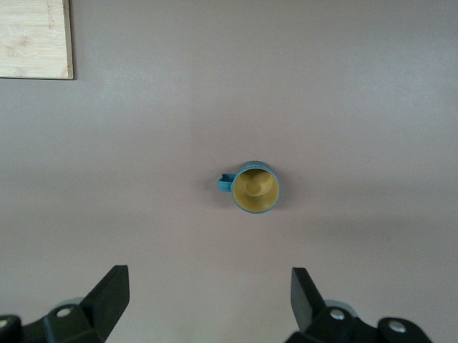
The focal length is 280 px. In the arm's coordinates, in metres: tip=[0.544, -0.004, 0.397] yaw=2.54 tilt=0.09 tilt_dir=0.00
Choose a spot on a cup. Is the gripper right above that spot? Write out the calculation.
Cup: pixel (255, 187)
Spot straight below the gripper: (236, 176)
Offset right in the image ≈ 0.035 m
Offset up in the image ≈ -0.034 m
Image right, in the arm's axes = (cos(yaw), sin(yaw)) = (cos(2.54), sin(2.54)) = (-0.824, 0.566)
Image up, in the arm's axes = (-sin(yaw), cos(yaw)) = (-0.566, -0.824)
Move = offset right × image right + offset up × image up = 0.035 × (-0.824, 0.566) + (-0.034) × (-0.566, -0.824) = (-0.010, 0.048) m
Target = tip + move = (0.544, -0.004) + (-0.010, 0.048) = (0.534, 0.044) m
Length of the move = √((-0.010)² + 0.048²) = 0.049 m
Lined up (within 0.02 m)? 0.049 ≥ 0.02, so no
